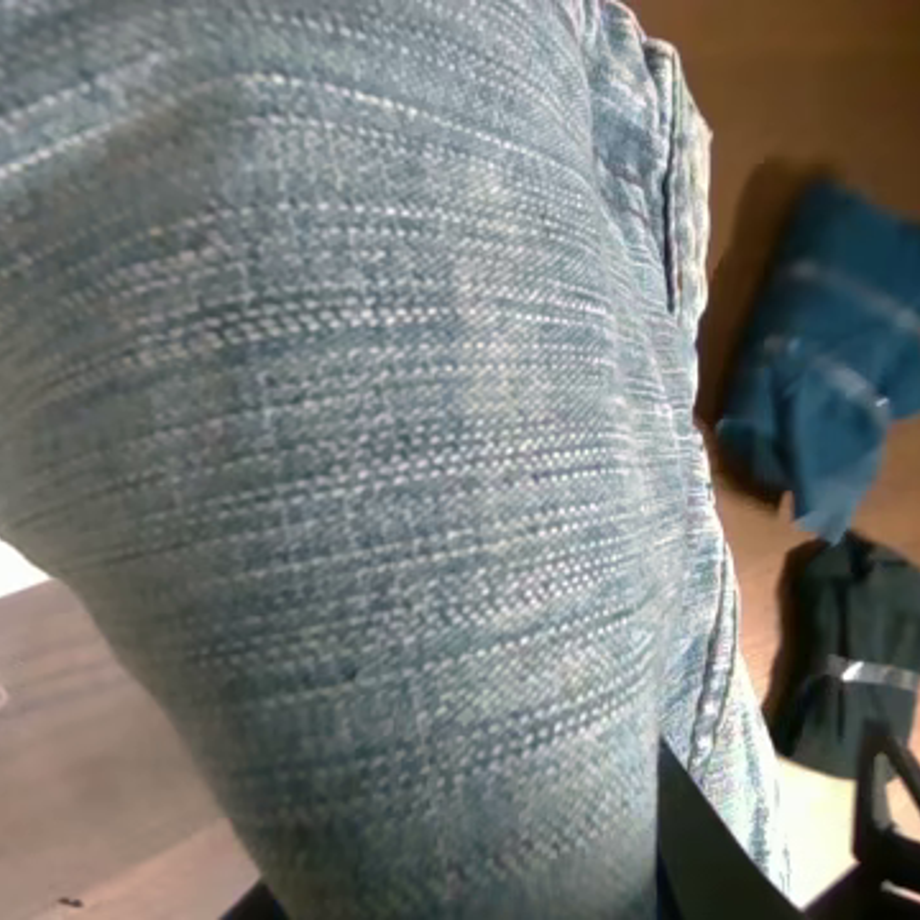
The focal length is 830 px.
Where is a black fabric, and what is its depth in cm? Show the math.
Location: (867, 617)
Edges: (800, 763), (893, 550)
Apparent span = sqrt((893 - 800)^2 + (763 - 550)^2) = 232 px
Physical span ≈ 16.4 cm
Depth = focal length * physical span / apparent span = 830 * 16.4 / 232 = 58.7 cm
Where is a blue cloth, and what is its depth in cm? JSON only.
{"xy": [834, 366], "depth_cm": 53.3}
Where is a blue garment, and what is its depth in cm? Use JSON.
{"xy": [244, 259], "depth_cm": 6.5}
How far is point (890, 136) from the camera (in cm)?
66.1
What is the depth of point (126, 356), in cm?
6.7
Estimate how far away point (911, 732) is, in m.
0.586
